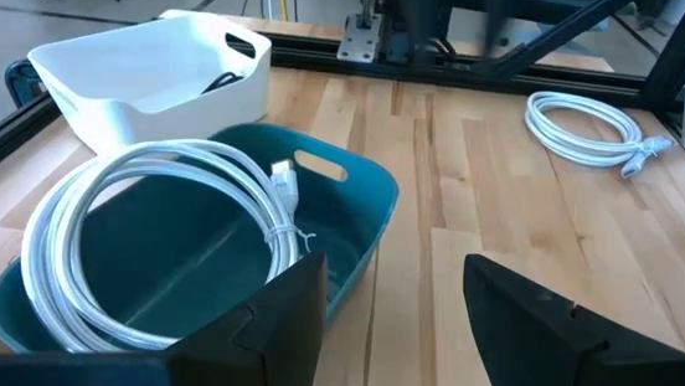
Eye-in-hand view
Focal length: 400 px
The camera's distance to pixel x=303, y=224 comes out to 13.3 inches.
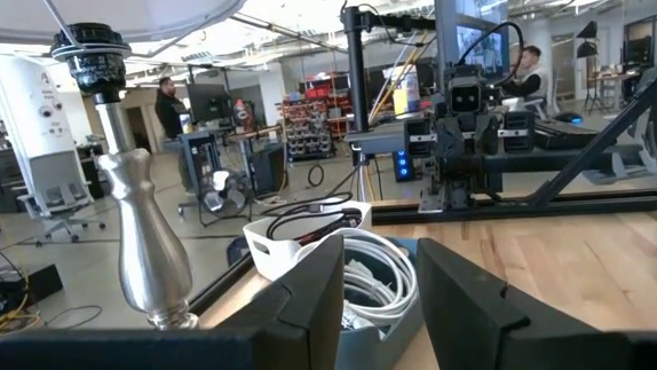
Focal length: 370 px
The camera's distance to pixel x=473, y=70 comes out to 21.4 inches.
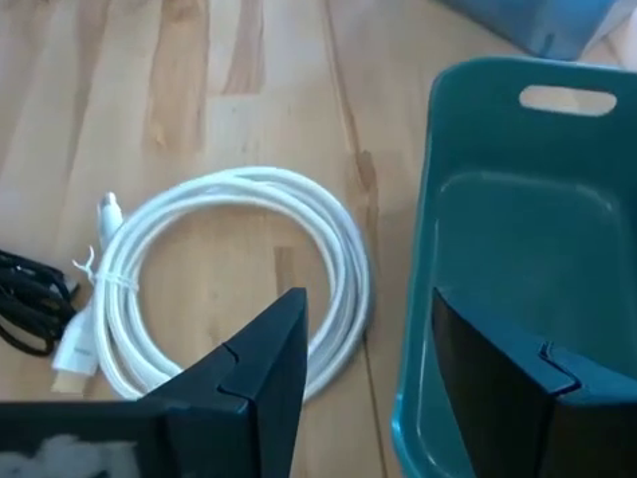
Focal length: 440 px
The camera's distance to pixel x=411, y=89 comes out to 12.4 inches.
